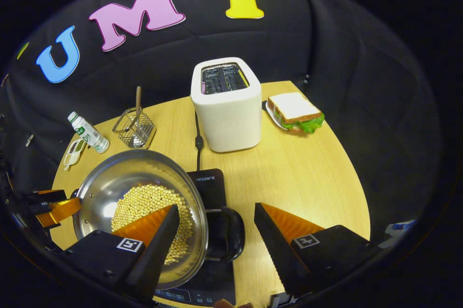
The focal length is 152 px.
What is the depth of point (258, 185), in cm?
26.7
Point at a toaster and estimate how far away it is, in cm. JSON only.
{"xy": [227, 105], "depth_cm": 22.8}
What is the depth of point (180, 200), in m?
0.224
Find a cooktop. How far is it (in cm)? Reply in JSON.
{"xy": [209, 190], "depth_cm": 24.4}
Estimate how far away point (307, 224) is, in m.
0.083
